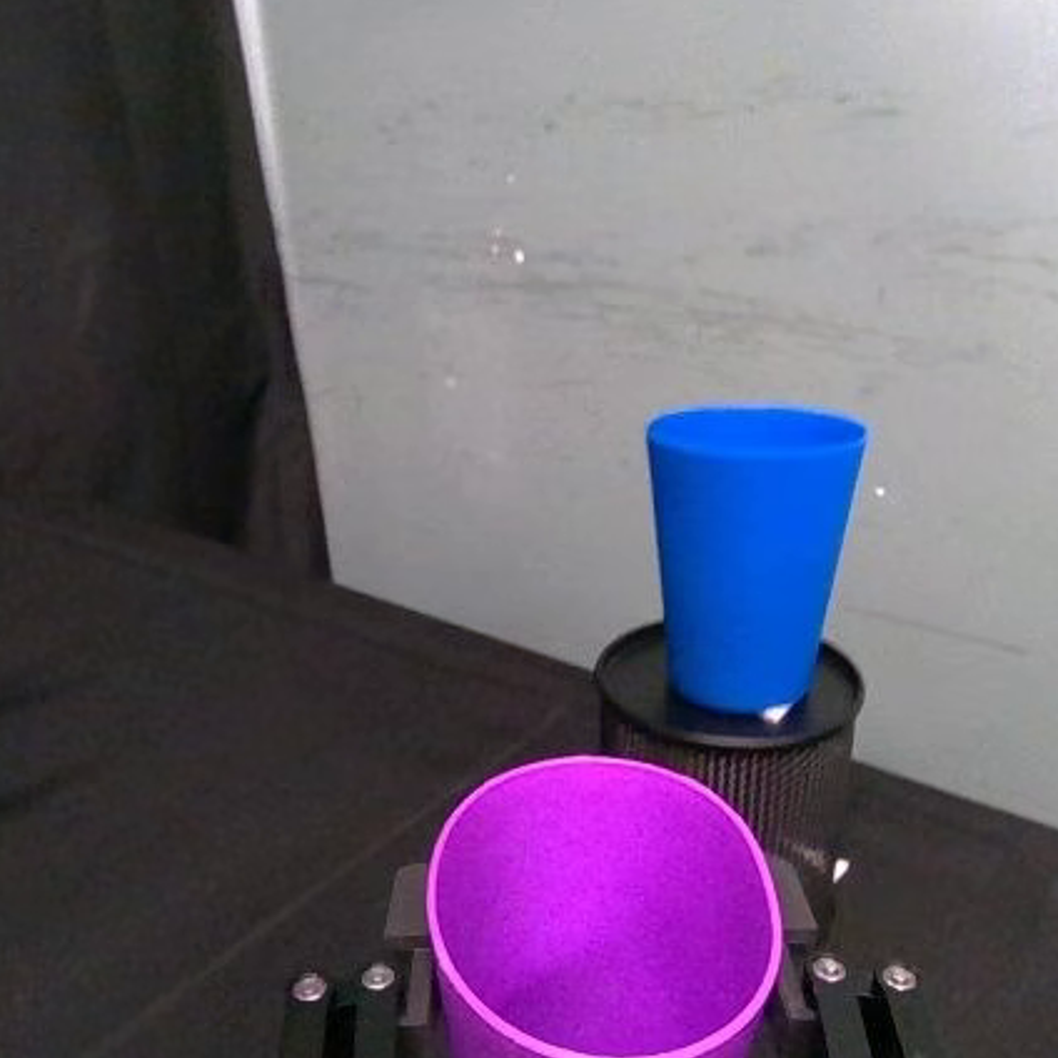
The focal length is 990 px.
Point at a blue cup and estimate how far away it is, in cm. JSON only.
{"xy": [754, 485], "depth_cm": 26.3}
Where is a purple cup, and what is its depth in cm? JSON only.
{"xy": [605, 909], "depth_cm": 17.3}
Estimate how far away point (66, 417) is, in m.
0.858
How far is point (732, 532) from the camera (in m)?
0.271
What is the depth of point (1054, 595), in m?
0.624
